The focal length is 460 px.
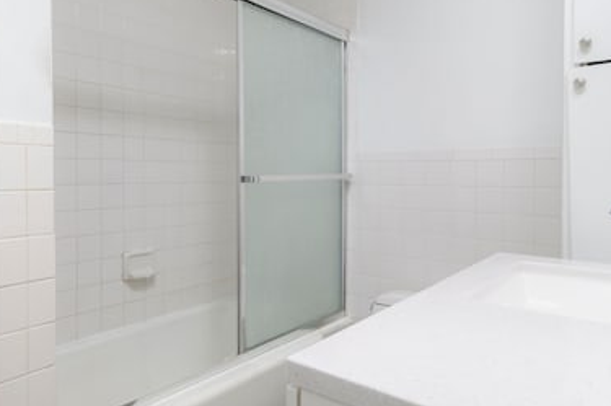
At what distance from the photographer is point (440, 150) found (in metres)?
2.20

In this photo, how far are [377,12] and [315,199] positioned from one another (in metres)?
1.02

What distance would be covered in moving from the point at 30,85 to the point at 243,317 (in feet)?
3.89

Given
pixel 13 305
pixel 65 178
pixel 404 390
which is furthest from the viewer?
pixel 65 178

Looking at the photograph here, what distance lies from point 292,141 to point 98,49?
97 centimetres

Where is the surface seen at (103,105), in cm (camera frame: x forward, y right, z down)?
(205, -92, -45)

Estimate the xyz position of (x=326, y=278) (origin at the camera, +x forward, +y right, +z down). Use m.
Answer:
(2.42, 0.11, 0.38)

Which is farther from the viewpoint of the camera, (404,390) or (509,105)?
(509,105)

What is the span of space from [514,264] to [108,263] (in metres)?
1.69

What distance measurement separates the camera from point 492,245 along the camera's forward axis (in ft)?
6.84

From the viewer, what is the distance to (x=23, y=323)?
3.34 ft

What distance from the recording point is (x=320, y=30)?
2247mm

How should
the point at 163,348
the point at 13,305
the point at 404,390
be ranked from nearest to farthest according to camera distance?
the point at 404,390
the point at 13,305
the point at 163,348

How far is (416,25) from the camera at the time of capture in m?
2.24

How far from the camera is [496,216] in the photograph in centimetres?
207

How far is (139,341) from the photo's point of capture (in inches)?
85.9

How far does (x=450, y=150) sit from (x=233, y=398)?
141 cm

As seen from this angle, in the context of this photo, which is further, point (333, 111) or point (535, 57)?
point (333, 111)

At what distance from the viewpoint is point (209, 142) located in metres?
2.53

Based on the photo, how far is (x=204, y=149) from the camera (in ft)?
8.22

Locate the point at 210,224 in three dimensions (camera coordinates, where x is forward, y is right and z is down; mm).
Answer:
(2564, -529, 112)

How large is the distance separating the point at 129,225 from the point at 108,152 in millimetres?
359

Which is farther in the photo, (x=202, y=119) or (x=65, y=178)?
(x=202, y=119)
